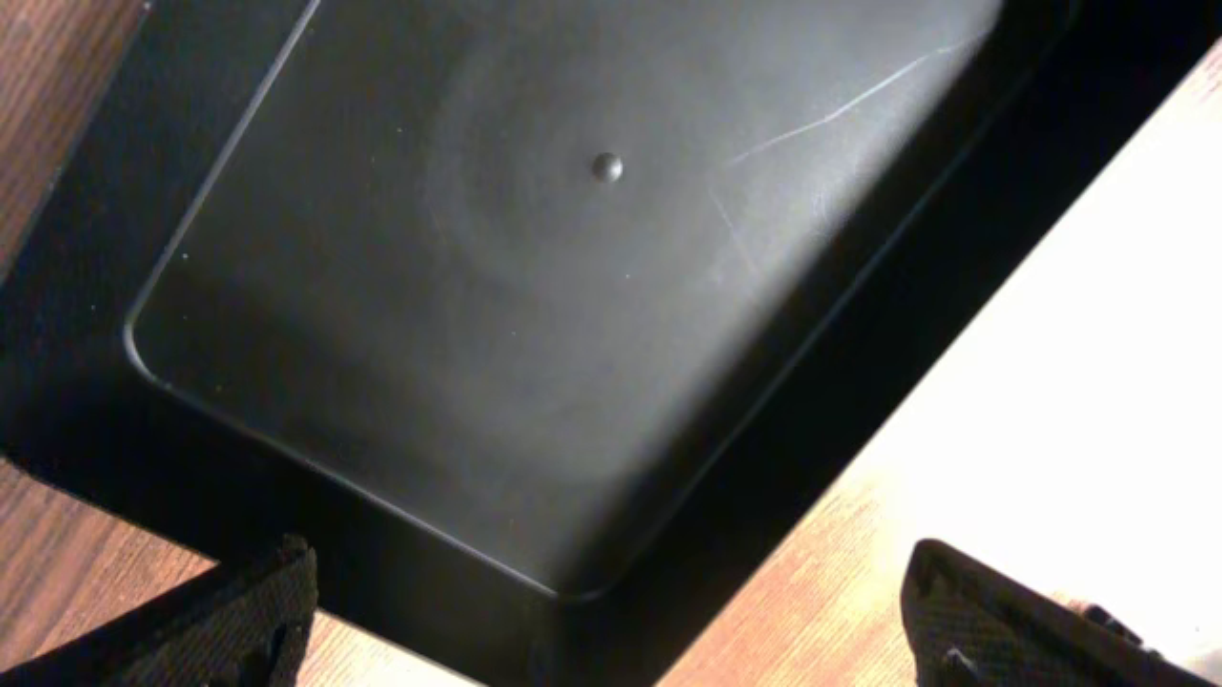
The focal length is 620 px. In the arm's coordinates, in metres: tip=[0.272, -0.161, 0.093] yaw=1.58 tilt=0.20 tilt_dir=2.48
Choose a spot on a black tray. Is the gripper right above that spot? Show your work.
Black tray: pixel (499, 277)
Where the gripper would land: (566, 368)
Offset right in the picture ~ -0.019 m
Offset up in the picture ~ 0.028 m
Picture right, in the arm's axes = (cos(yaw), sin(yaw)) = (cos(1.58), sin(1.58)) = (-0.009, 1.000)
Picture up, in the arm's axes = (-sin(yaw), cos(yaw)) = (-1.000, -0.009)
Move = offset right * picture right + offset up * picture up = -0.019 * (-0.009, 1.000) + 0.028 * (-1.000, -0.009) = (-0.028, -0.019) m
Target = tip + move = (0.272, -0.161) + (-0.028, -0.019) = (0.244, -0.180) m
Distance to move = sqrt((-0.028)**2 + (-0.019)**2) = 0.034 m
Lined up (within 0.02 m)? 0.034 >= 0.02, so no
